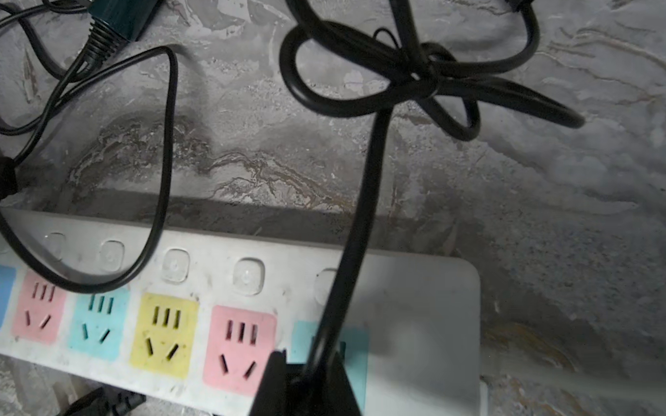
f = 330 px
distance camera the spot at [250, 319]
Answer: Around 156 millimetres.
Farther one, the spot at [84, 380] or the end blue socket at pixel [354, 343]?
Answer: The spot at [84, 380].
quick q: the spot at [256, 377] farther from cam than the spot at [230, 208]?
Answer: Nope.
How far away from the viewer does the spot at [534, 234] sit?
Answer: Around 171 millimetres.
